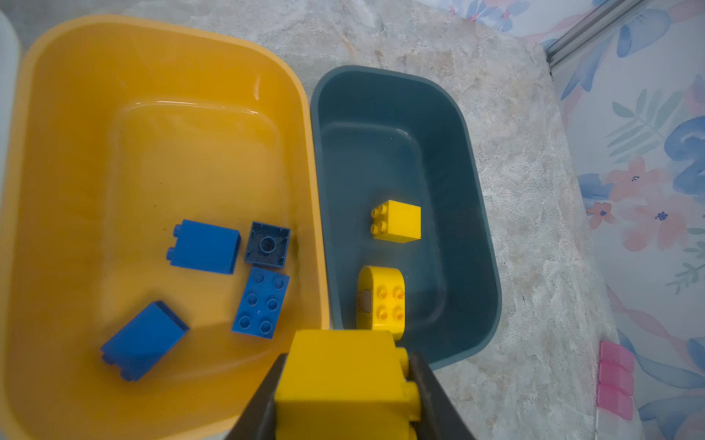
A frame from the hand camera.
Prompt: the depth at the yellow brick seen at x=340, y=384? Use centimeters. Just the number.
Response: 6.8

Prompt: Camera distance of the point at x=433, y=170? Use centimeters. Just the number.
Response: 29.0

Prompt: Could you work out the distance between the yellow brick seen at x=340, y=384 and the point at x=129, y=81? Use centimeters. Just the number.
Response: 25.2

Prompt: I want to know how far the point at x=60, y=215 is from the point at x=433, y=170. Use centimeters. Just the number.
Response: 31.5

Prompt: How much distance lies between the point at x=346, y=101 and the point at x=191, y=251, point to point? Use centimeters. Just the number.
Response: 18.7

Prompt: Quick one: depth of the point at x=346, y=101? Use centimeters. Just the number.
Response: 24.6

